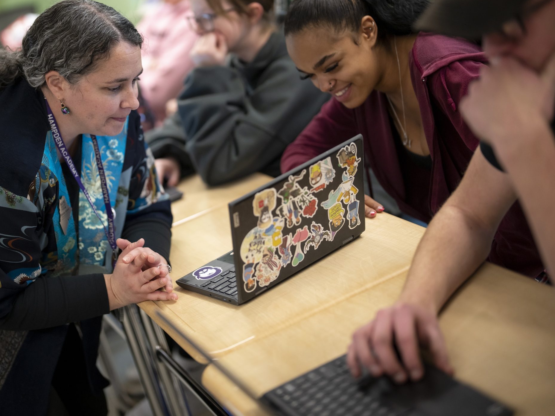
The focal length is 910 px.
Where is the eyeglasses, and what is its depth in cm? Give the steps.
Pixel: (204, 21)
Opposite edges: (190, 27), (234, 9)
Span in pixels = √((234 − 190)² + (27 − 9)²) = 48 px
Real span ≈ 13.1 cm
Depth = focal length × real span ÷ span in pixels = 910 × 13.1 ÷ 48 = 248.4 cm
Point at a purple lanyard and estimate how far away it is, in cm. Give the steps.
Pixel: (79, 181)
Opposite edges: (45, 99), (114, 260)
Span in pixels = √((114 − 45)² + (260 − 99)²) = 175 px
Real span ≈ 36.7 cm
Depth = focal length × real span ÷ span in pixels = 910 × 36.7 ÷ 175 = 190.8 cm
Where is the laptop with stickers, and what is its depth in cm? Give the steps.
Pixel: (287, 225)
Opposite edges: (204, 294), (362, 164)
Span in pixels = √((362 − 204)² + (294 − 164)²) = 205 px
Real span ≈ 38.4 cm
Depth = focal length × real span ÷ span in pixels = 910 × 38.4 ÷ 205 = 170.5 cm
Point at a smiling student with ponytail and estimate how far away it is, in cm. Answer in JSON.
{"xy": [391, 95], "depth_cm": 201.5}
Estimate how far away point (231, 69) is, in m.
2.461
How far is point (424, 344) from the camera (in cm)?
144.9
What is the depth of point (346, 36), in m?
1.896
